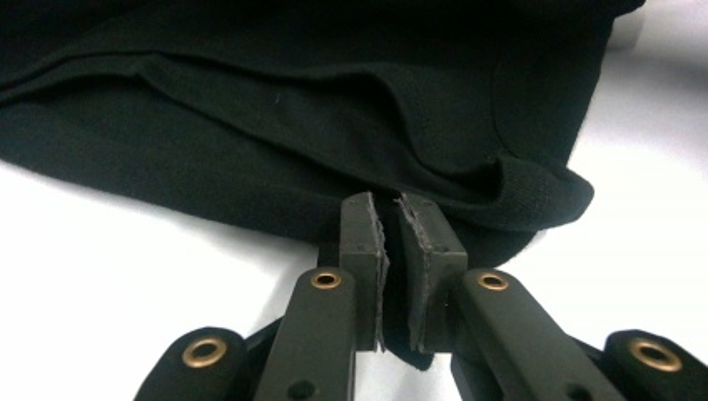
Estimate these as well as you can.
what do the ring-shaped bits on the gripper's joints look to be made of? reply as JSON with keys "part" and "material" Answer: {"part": "ring-shaped bits on gripper joints", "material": "brass-coloured metal"}
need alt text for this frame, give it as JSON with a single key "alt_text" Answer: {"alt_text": "Two-fingered robot gripper at a folded dark garment lying on a white surface"}
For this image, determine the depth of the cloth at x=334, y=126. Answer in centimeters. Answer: 15.1
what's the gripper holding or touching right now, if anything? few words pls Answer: the edge of a dark cloth
